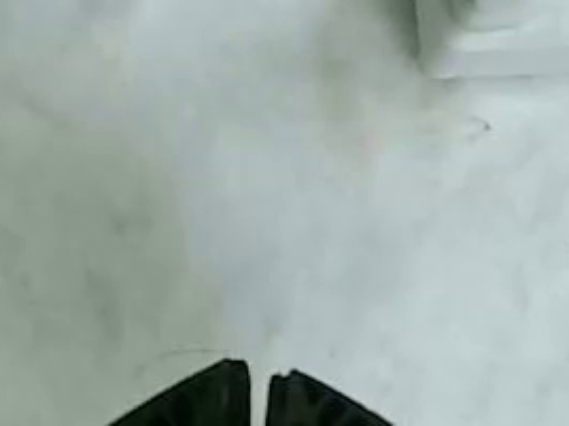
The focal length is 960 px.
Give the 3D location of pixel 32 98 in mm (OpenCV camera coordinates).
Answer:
(-48, -22, 184)

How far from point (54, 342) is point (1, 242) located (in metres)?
0.02

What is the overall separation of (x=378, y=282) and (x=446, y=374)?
0.068 feet

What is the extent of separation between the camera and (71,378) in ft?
0.57

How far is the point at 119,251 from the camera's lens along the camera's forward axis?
0.586ft

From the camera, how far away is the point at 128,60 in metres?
0.18

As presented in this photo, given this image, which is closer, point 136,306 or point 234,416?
point 234,416

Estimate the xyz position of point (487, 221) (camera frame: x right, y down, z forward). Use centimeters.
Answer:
(3.8, 0.2, 17.9)

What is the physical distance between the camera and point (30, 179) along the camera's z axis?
0.595 feet

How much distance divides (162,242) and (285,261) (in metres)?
0.02

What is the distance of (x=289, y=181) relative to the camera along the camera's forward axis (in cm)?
18.0

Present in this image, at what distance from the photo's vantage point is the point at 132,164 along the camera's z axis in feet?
0.59

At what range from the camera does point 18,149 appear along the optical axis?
18.2 cm

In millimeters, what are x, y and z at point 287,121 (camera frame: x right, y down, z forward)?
(1, -17, 182)

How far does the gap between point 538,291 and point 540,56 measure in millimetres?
43

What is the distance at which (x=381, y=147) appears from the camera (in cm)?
18.1

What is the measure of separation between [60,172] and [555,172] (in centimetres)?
9.3

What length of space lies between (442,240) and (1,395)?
8.6 centimetres

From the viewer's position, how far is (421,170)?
181 mm
